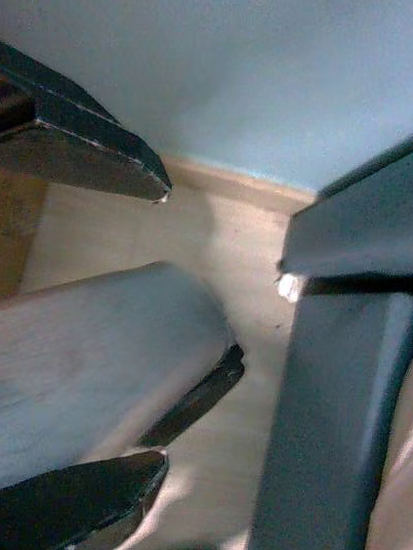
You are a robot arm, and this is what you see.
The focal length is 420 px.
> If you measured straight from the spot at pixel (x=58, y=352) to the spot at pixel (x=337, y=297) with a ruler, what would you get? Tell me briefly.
They're about 42.0cm apart.
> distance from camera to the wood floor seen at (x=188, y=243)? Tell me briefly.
58.8cm, roughly.
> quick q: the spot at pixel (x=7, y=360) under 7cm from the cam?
no
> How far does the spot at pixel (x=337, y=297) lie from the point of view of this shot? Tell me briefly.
It's roughly 48.4cm from the lens.
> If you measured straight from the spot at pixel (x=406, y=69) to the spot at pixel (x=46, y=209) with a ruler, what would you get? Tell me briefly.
About 43.1cm.
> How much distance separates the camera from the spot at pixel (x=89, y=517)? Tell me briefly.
7.5cm.
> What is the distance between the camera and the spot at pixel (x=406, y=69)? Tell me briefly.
It's about 29.2cm away.
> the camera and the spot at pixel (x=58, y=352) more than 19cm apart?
no
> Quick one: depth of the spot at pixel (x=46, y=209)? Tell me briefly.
That's 54.5cm.
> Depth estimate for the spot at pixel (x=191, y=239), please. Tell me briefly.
Approximately 58.9cm.
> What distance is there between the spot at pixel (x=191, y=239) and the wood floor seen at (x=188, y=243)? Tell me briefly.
0.7cm
